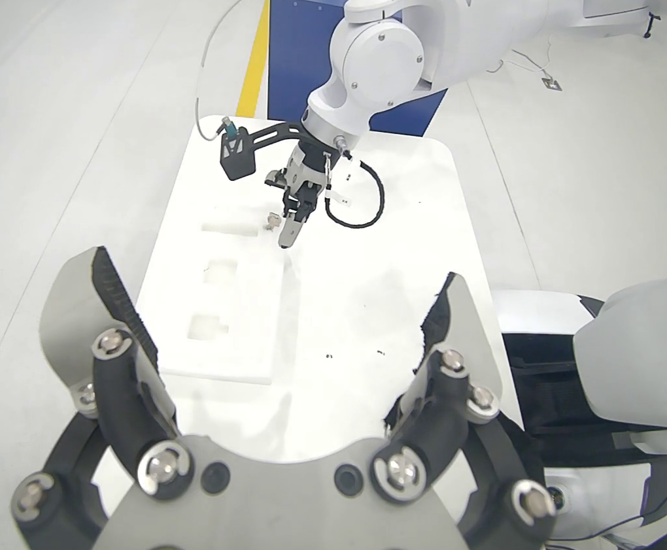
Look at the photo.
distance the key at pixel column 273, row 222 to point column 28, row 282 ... 1112 millimeters
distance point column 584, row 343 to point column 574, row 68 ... 2979 millimeters
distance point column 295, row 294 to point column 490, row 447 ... 449 millimeters
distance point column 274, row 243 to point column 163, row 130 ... 1350 millimeters
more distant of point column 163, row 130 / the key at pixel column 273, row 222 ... point column 163, row 130
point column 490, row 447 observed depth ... 82 millimeters
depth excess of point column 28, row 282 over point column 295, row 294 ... 449 millimeters
